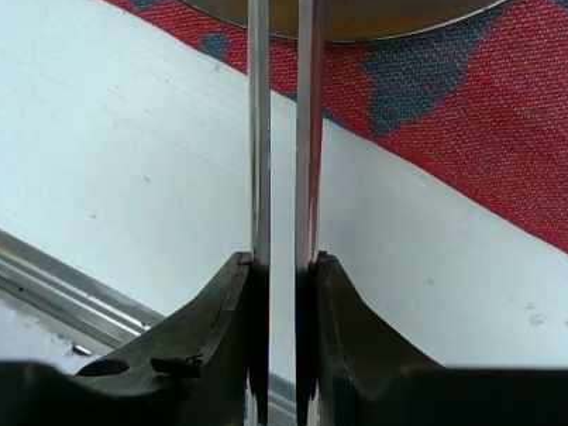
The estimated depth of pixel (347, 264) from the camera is 25.1cm.
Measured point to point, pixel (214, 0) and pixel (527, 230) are 14.9cm apart.
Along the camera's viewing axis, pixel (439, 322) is 25.3cm out.
